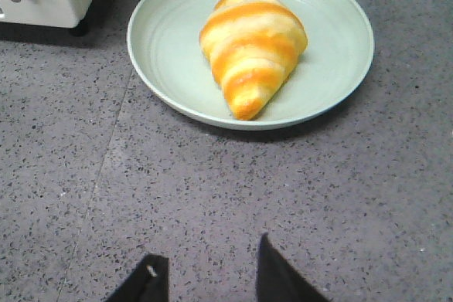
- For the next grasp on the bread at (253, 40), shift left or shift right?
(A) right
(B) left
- A
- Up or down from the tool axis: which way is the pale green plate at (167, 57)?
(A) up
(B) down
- A
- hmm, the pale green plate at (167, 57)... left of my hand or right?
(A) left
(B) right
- A
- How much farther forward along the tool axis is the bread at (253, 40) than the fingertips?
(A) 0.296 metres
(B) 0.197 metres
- B
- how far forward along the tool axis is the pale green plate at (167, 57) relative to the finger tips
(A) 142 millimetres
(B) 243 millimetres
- B
